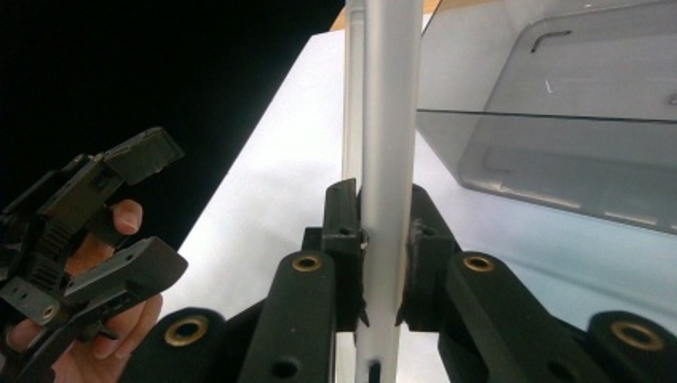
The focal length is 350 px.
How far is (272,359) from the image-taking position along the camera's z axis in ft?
0.160

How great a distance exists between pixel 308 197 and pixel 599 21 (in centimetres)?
28.1

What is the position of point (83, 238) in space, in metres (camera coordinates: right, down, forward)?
(-0.157, 0.030, 0.213)

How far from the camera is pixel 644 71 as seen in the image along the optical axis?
0.730 feet

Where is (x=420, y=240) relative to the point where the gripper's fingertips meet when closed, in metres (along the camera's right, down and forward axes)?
(0.009, 0.004, -0.036)

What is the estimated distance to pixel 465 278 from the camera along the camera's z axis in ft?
0.219

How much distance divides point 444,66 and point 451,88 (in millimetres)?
18

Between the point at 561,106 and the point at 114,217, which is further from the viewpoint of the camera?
the point at 561,106

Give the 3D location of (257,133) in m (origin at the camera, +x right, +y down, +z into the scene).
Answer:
(-0.114, -0.082, 0.493)

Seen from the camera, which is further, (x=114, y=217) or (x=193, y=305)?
(x=193, y=305)

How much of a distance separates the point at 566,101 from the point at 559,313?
0.483ft

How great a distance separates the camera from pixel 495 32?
27.0 centimetres

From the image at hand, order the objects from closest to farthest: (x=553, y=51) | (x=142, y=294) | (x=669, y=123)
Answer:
(x=669, y=123) → (x=142, y=294) → (x=553, y=51)

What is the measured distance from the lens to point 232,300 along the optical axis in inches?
14.00

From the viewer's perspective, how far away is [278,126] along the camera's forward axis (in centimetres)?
46.6

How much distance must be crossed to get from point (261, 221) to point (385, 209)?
329 millimetres

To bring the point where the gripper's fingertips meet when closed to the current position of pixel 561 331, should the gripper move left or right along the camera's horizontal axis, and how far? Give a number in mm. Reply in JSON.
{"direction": "right", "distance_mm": 25}

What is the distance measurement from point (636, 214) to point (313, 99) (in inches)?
13.80

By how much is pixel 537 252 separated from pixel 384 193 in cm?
17.6

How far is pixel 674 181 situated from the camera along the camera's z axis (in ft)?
0.458

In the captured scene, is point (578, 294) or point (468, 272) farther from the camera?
point (578, 294)

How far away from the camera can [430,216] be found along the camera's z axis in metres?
0.086

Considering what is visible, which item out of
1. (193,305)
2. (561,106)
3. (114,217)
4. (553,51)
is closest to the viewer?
(114,217)

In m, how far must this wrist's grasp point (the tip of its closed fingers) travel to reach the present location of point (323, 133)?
0.296

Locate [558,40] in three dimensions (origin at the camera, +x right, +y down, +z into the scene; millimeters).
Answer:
(173, -118, 271)

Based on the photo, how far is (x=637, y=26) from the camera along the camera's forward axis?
239 millimetres

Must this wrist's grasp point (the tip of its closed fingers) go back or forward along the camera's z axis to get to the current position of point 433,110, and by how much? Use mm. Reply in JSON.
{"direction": "forward", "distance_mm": 67}
